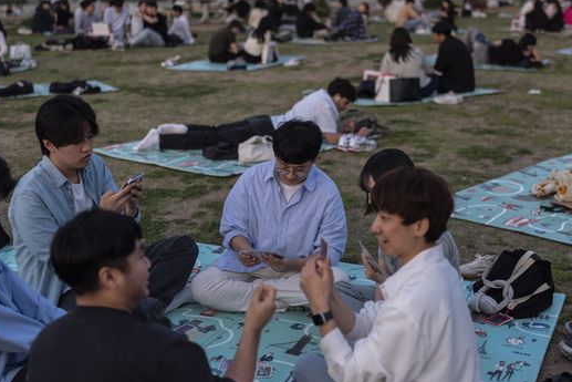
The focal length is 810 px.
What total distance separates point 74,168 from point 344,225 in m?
1.57

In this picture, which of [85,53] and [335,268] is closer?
[335,268]

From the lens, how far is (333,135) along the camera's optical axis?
8.78m

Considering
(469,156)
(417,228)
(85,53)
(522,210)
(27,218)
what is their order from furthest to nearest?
(85,53) → (469,156) → (522,210) → (27,218) → (417,228)

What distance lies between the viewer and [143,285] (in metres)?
2.57

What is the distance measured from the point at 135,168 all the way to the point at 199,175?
2.69 feet

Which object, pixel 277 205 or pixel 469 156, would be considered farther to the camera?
pixel 469 156

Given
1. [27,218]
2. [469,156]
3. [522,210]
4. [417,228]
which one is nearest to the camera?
[417,228]

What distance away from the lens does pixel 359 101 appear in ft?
39.1

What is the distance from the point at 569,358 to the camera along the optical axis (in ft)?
14.2

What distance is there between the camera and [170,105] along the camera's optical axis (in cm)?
1211

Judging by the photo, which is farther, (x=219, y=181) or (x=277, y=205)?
(x=219, y=181)

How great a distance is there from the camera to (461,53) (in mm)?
12091

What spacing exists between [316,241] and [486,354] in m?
1.15

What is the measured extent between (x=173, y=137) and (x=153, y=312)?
487cm

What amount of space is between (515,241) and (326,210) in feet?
6.88

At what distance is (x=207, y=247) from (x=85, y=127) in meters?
2.03

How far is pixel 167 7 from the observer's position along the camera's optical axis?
36.1 m

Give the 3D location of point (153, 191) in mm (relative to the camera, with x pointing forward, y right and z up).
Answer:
(7623, -1234, 2)

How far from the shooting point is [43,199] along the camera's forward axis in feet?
14.1

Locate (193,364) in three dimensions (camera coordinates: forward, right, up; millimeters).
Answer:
(2455, -276, -517)

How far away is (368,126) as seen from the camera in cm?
954

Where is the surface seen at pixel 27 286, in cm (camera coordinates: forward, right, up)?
(370, -116, -42)
